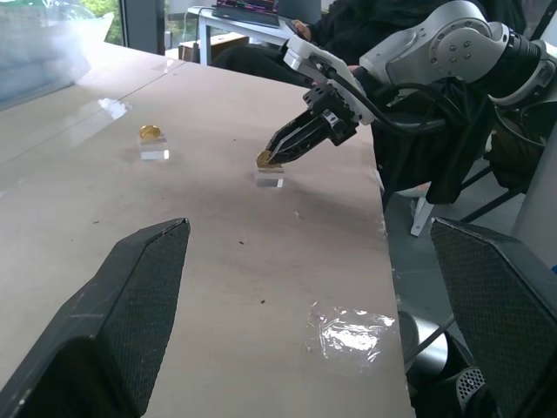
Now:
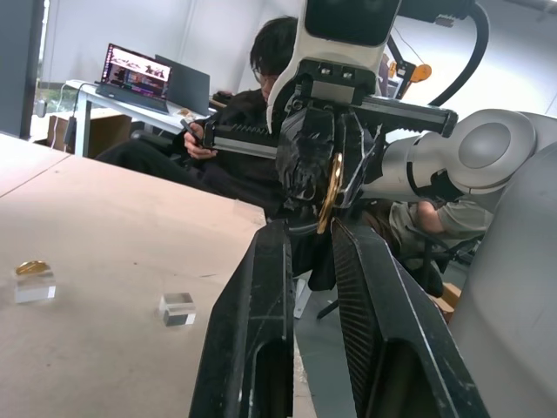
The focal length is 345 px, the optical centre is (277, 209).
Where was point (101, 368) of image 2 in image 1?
[201, 205]
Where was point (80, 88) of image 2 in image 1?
[199, 13]
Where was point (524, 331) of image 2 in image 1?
out of view
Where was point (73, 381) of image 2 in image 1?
[179, 210]
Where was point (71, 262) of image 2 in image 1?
[183, 136]
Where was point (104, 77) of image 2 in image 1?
[219, 0]
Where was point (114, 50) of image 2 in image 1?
out of view
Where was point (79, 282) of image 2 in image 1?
[188, 149]
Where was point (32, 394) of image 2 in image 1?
[151, 213]
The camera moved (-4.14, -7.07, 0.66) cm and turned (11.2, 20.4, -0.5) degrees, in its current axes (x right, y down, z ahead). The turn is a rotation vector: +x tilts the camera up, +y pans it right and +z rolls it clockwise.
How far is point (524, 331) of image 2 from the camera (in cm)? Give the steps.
Same point in image 1: out of view, so can't triangulate
Estimated depth: about 18.5 cm
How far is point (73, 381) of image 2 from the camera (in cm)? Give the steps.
Same point in image 1: (179, 210)
Lens distortion: small
Corrected for the turn = (179, 210) rotated by (-11.2, -20.4, 0.5) degrees = (19, 284)
Shift in y = 284 - 381 = -97 px
Pixels from centre = 284 - 209 = 75 px
Depth = (focal length * move down - pixels from centre * move ahead) / shift = (345 * (-7.07) - 75 * 0.66) / (-97) = (-2439.15 - 49.5) / (-97) = -2488.65 / (-97) = 25.7 cm
